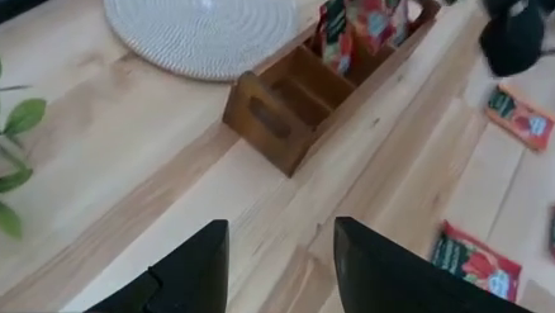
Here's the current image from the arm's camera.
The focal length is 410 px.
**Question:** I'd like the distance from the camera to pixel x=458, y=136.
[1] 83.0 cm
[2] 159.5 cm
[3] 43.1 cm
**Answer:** [3]

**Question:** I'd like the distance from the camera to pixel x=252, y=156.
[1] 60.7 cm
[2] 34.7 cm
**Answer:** [2]

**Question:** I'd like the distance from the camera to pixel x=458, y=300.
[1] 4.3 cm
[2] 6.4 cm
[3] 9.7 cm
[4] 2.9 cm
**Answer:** [2]

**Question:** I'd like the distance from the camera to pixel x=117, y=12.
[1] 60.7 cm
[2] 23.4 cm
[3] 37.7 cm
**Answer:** [3]

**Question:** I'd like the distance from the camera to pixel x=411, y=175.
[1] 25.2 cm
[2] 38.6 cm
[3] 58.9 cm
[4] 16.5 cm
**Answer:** [2]

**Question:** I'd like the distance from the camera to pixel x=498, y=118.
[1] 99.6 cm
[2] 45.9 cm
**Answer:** [2]

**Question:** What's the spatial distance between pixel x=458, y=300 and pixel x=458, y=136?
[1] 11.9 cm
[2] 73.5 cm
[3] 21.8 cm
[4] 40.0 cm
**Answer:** [4]

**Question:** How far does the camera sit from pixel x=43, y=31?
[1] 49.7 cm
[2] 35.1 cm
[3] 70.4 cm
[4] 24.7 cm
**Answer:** [2]

